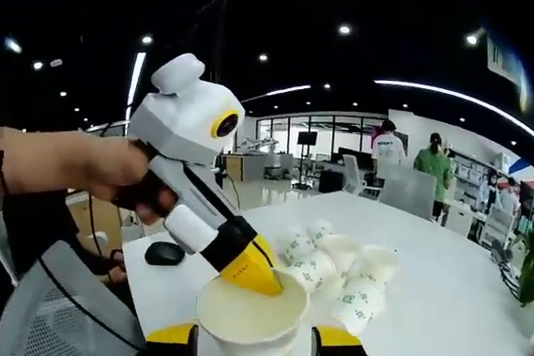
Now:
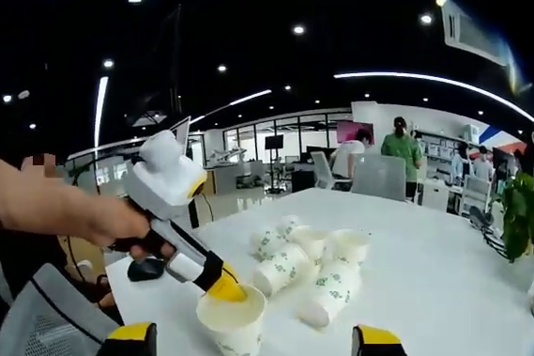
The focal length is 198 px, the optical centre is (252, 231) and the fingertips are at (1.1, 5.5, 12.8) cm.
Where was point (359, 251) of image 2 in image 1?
[387, 270]
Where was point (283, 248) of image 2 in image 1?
[312, 255]
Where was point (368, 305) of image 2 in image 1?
[386, 328]
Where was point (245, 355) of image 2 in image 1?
out of view
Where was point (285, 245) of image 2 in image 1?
[314, 252]
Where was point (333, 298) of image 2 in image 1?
[357, 318]
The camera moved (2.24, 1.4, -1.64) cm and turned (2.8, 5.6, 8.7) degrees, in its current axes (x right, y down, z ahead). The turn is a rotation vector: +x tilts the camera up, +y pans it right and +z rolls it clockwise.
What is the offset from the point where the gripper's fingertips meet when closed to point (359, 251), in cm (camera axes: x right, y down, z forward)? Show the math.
Same point in image 1: (387, 270)
Lens distortion: too large to triangulate
Estimated depth ≈ 29.7 cm
Right of the camera ≈ 18.0 cm
Down from the camera ≈ 3.3 cm
From the fingertips = (right, down, depth) - fingertips = (18.0, 3.3, 29.7) - (1.1, 5.5, 12.8) = (16.9, -2.2, 16.9) cm
If I closed now, would that point be between the fingertips? no
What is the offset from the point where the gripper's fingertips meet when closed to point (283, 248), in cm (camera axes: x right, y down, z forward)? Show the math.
Same point in image 1: (312, 255)
Lens distortion: too large to triangulate
Estimated depth ≈ 34.1 cm
Right of the camera = (x - centre x) · depth / focal length = (283 - 252) · 34.1 / 198 = 5.3 cm
Down from the camera = (y - centre y) · depth / focal length = (248 - 231) · 34.1 / 198 = 2.9 cm
From the fingertips = (right, down, depth) - fingertips = (5.3, 2.9, 34.1) - (1.1, 5.5, 12.8) = (4.2, -2.6, 21.3) cm
If I closed now, would that point be between the fingertips? no
